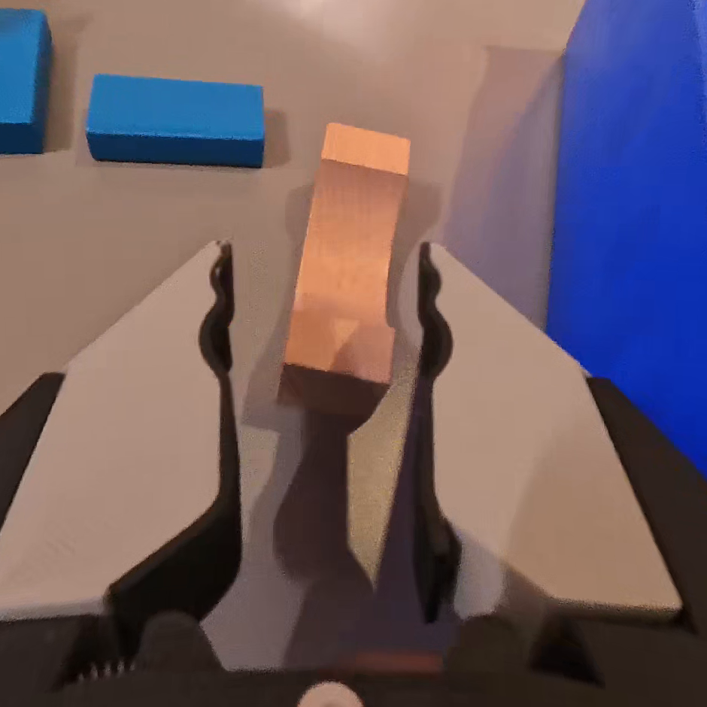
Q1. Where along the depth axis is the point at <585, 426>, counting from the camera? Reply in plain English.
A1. From the viewpoint of this photo, the point at <585, 426> is 8.6 centimetres away.

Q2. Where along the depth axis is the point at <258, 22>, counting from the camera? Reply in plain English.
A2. From the viewpoint of this photo, the point at <258, 22> is 25.7 centimetres away.

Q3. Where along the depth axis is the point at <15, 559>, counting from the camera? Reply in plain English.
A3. From the viewpoint of this photo, the point at <15, 559> is 6.7 centimetres away.

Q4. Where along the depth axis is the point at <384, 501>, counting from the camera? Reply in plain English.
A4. From the viewpoint of this photo, the point at <384, 501> is 17.7 centimetres away.

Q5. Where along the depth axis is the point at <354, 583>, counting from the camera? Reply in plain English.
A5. From the viewpoint of this photo, the point at <354, 583> is 16.6 centimetres away.

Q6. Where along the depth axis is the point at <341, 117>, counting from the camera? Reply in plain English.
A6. From the viewpoint of this photo, the point at <341, 117> is 24.1 centimetres away.

